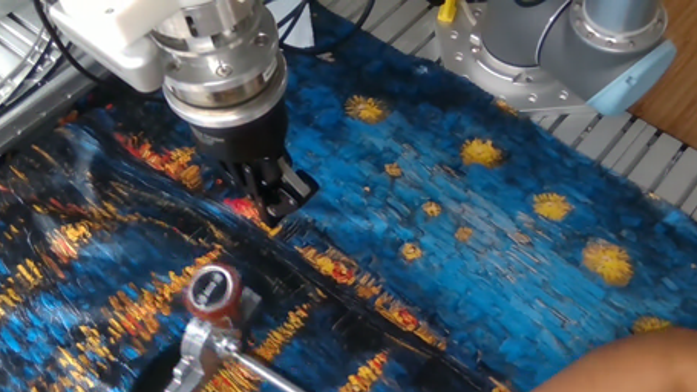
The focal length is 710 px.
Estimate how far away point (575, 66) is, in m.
0.883
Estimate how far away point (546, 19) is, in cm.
89.6
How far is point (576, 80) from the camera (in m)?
0.897
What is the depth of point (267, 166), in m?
0.547
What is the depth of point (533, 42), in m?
0.919
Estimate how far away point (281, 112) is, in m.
0.525
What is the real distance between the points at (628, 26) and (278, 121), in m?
0.481
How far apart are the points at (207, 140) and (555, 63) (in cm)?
55.5
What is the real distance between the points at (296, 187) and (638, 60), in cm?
50.2
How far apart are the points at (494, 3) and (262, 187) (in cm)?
51.8
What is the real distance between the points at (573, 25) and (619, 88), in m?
0.094
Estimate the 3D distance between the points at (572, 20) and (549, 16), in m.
0.049
